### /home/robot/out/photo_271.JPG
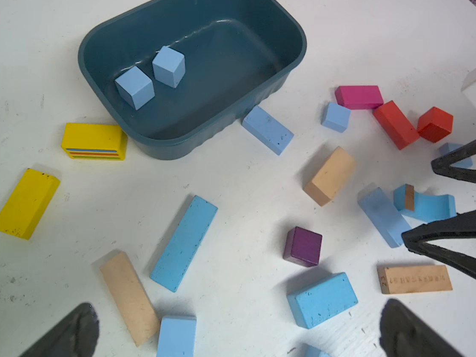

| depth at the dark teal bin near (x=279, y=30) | 0.368 meters |
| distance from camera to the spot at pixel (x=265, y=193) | 0.335 meters |
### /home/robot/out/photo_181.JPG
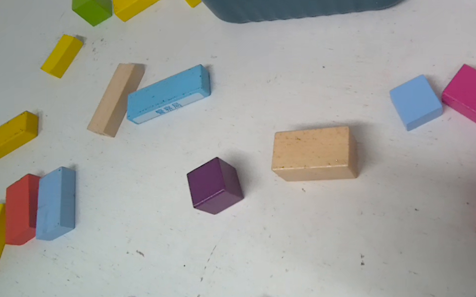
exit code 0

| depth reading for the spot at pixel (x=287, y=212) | 0.266 meters |
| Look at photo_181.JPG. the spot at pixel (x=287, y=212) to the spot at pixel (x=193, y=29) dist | 0.233 meters |
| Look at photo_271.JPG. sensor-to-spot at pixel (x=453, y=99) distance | 0.426 meters |
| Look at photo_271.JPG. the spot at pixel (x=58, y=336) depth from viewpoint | 0.082 meters |
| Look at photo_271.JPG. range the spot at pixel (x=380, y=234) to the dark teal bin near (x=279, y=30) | 0.271 meters |
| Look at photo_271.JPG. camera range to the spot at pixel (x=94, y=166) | 0.319 meters |
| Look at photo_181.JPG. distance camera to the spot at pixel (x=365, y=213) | 0.235 meters |
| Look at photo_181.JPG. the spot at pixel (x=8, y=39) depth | 0.569 meters |
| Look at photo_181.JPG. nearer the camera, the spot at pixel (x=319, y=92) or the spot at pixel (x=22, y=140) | the spot at pixel (x=319, y=92) |
